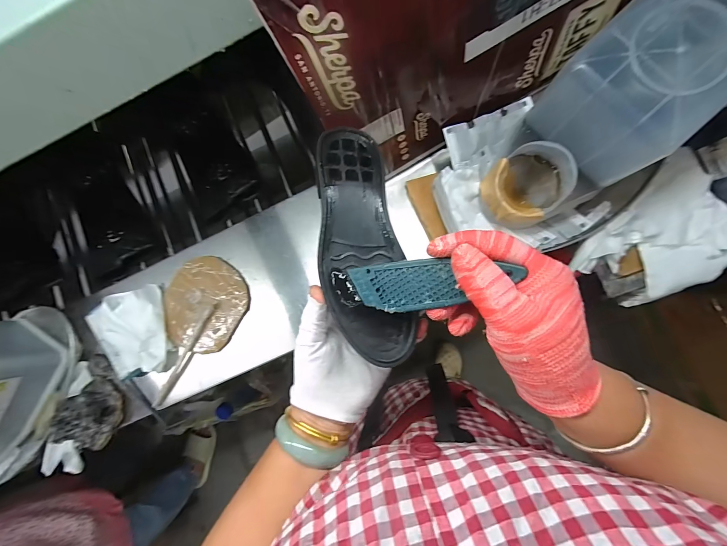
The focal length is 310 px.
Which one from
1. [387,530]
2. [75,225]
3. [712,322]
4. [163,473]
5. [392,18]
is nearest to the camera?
[387,530]

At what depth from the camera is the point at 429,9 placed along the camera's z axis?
28.1cm

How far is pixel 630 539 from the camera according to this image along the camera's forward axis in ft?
0.52

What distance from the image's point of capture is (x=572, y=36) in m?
0.39

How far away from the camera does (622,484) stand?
0.19 metres

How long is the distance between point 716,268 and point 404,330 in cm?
44.9

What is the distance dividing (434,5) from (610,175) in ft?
0.89

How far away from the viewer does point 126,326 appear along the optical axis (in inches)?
20.68

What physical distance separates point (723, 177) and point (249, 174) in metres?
0.76

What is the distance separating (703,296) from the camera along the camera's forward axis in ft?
2.46

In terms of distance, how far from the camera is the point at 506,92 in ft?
1.51

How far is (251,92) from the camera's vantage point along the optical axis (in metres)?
0.63

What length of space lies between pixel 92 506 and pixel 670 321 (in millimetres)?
1678

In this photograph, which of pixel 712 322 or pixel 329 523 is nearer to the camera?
pixel 329 523

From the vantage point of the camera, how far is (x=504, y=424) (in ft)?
1.18

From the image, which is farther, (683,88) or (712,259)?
(712,259)

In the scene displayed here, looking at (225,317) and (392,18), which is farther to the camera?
(225,317)

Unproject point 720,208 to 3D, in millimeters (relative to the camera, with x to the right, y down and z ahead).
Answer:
(461, -83, 404)

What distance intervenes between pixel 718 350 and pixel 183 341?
120.1 cm

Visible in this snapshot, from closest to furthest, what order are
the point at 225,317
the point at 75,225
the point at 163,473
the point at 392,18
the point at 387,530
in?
the point at 387,530 → the point at 392,18 → the point at 225,317 → the point at 75,225 → the point at 163,473

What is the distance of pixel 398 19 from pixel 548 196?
0.28 metres

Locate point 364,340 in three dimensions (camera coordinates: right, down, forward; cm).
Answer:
(0.1, 5.5, 25.6)

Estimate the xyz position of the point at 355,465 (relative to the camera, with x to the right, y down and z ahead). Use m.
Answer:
(-0.006, 0.153, 0.249)
